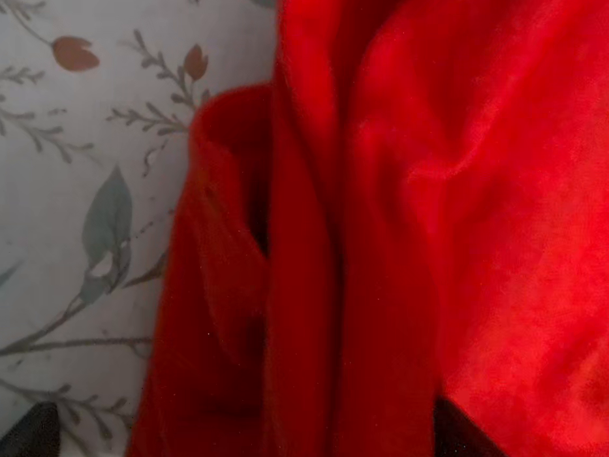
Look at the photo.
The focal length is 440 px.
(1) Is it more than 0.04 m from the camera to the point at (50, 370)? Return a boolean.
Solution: true
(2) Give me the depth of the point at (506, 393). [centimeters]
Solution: 12.1 cm
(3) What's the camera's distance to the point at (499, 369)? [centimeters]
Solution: 11.8 cm
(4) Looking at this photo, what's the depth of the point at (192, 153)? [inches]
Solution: 3.9 in
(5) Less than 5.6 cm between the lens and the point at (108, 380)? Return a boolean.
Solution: false
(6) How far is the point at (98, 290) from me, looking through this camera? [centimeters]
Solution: 9.7 cm
